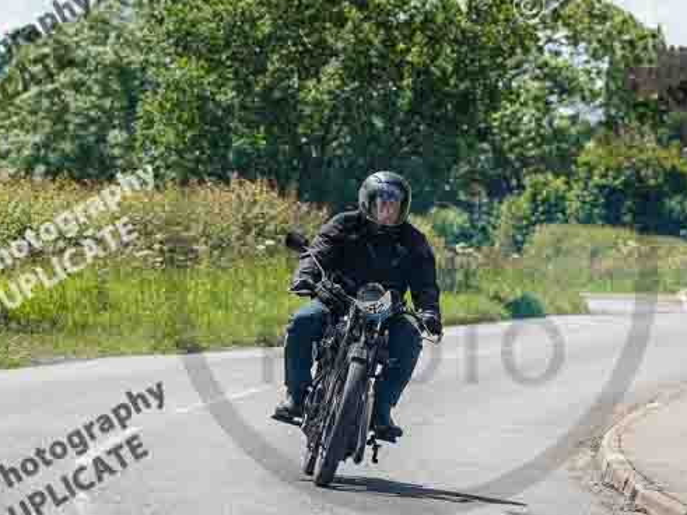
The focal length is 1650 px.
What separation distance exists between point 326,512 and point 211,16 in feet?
108

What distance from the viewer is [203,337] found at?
25.4m

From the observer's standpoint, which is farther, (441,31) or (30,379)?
(441,31)

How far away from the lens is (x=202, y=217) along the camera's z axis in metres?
30.9

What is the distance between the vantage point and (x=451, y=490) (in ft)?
37.4

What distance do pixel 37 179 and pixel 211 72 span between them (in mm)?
11853

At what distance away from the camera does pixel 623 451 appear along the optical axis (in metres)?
13.1

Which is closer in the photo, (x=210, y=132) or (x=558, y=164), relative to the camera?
(x=210, y=132)

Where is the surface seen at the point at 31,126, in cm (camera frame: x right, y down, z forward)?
(-1304, -547, 6955)

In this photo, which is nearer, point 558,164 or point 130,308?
point 130,308

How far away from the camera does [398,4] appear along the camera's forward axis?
138 ft

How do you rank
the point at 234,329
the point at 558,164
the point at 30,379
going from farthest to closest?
the point at 558,164
the point at 234,329
the point at 30,379

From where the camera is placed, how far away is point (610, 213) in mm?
76183

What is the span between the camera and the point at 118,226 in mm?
28985

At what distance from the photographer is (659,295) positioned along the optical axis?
2167 inches

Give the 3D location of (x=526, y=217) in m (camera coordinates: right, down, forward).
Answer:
(8.32, -1.81, 74.60)

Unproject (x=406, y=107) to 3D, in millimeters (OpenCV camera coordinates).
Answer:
(1594, -3808, 41697)

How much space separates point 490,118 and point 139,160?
10824 millimetres

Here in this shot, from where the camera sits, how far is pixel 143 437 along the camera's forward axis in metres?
13.7

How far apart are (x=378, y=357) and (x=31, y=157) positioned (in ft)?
193

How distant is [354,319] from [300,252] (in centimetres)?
68

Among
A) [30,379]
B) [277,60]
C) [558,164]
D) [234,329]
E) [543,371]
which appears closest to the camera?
[30,379]

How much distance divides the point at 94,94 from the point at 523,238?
2058cm
